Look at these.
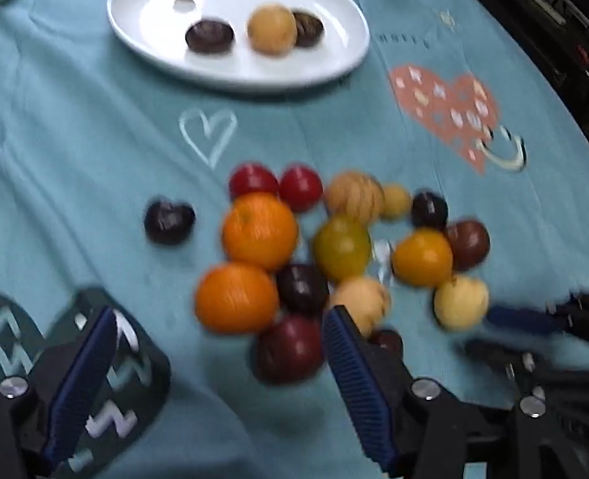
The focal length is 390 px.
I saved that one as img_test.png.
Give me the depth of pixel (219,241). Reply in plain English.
The camera sees pixel (219,241) at a depth of 24.4 cm.
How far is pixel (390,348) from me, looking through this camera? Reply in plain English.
The camera is separated from pixel (390,348) by 21.7 cm.
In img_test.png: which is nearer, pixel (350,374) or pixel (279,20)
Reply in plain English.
For pixel (350,374) versus pixel (279,20), closer to the camera is pixel (350,374).
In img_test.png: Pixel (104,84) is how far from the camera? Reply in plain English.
Relative to the camera, pixel (104,84) sits at a depth of 27.1 cm.
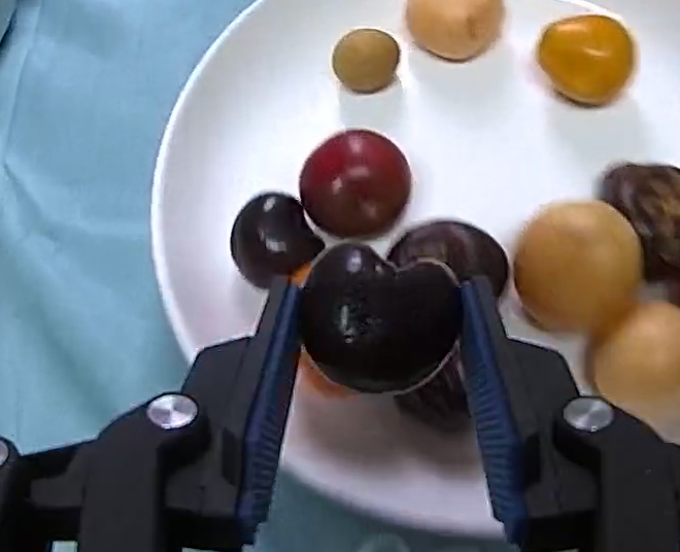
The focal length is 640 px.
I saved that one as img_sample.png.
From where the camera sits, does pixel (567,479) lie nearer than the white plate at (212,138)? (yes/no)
yes
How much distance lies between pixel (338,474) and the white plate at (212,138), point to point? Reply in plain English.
Measured point to point, pixel (338,474) and the white plate at (212,138) are 13.7 cm apart.
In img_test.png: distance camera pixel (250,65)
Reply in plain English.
The estimated depth of pixel (250,65) from the camera is 31.7 cm.
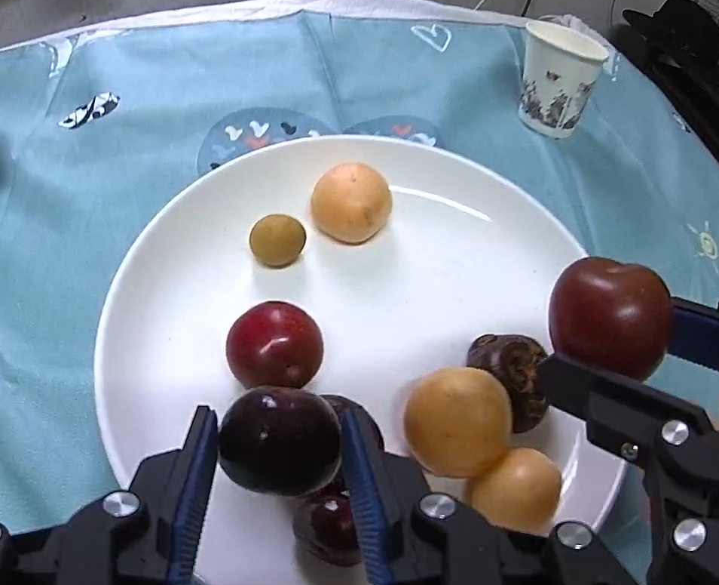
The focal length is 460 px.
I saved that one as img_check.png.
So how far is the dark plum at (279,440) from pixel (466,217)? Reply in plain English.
The dark plum at (279,440) and pixel (466,217) sit about 19.2 cm from each other.
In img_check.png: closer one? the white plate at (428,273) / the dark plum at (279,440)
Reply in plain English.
Comparing the white plate at (428,273) with the dark plum at (279,440), the nearer to the camera is the dark plum.
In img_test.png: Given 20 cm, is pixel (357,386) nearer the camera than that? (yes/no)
yes
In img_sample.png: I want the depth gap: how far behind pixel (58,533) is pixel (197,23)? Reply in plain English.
Taking pixel (58,533) as the reference, pixel (197,23) is farther away by 21.4 cm.
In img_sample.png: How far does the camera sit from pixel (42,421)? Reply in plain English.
The range from the camera to pixel (42,421) is 23.1 cm.
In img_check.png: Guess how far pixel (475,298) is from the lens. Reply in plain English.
The range from the camera to pixel (475,298) is 24.7 cm.
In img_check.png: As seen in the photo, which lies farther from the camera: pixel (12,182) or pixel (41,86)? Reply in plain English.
Between pixel (41,86) and pixel (12,182), the one that lies farther from the camera is pixel (41,86).
